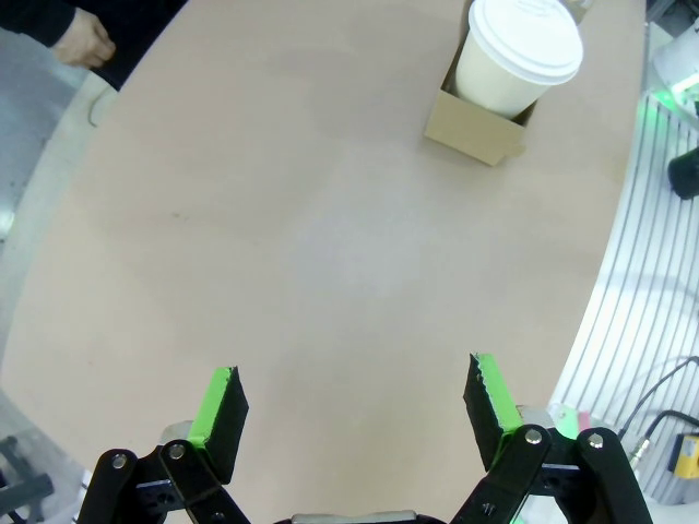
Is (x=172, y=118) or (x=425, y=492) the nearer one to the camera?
(x=425, y=492)

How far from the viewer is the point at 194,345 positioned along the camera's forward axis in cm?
37.6

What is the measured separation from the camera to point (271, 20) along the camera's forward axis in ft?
1.379

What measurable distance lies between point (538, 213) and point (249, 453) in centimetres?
39.3

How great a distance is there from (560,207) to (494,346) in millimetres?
170

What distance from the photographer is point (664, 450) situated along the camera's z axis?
1.573 ft

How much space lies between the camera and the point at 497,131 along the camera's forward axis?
0.327m

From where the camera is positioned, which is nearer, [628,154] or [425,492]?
[425,492]

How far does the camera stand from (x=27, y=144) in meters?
1.402

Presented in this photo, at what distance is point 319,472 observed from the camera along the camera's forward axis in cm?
36.0

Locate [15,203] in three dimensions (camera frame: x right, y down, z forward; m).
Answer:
(-1.564, -0.301, 1.367)

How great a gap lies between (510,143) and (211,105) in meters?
0.322

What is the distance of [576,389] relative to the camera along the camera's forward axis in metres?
0.505

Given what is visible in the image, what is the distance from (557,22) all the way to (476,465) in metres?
0.404

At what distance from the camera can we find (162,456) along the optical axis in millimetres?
90

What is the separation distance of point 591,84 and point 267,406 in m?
0.547

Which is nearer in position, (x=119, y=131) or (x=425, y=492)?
(x=425, y=492)

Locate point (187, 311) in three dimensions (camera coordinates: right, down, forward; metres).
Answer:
(-0.165, 0.045, 0.380)

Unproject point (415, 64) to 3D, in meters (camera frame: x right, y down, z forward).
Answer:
(0.076, -0.233, 0.411)

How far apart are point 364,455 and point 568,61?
383 millimetres

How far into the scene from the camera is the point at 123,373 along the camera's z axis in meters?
0.372
